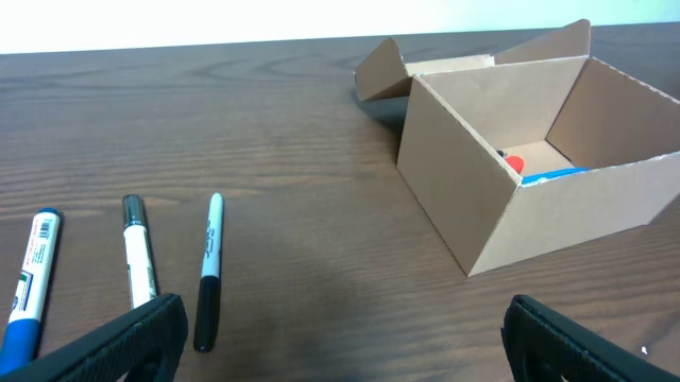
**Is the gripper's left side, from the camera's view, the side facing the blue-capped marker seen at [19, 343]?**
yes

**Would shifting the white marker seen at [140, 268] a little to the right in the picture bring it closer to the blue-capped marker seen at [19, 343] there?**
no

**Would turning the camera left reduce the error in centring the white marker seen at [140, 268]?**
yes

